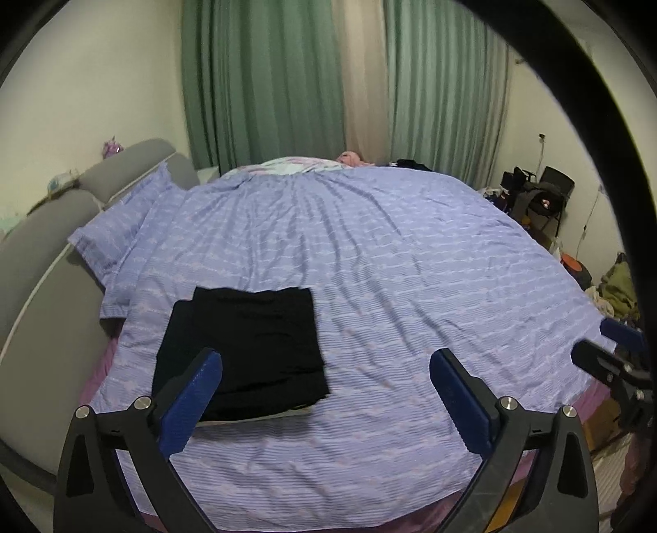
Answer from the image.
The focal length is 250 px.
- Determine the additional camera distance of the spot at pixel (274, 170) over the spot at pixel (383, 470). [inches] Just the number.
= 50
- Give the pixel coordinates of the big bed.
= (411, 267)
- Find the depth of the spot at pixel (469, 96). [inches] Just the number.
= 71
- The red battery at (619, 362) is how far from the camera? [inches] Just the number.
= red battery not found
